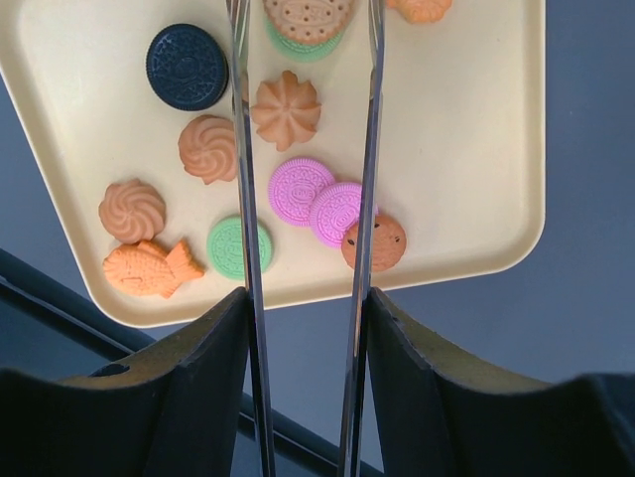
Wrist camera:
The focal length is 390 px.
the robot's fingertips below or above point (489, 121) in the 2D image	below
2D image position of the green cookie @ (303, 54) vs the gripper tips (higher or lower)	higher
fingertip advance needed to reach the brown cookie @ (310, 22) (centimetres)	13.9
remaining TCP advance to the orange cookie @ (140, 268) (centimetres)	6.8
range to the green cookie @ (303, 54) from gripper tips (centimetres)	14.6
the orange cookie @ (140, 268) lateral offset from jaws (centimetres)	11.1 left
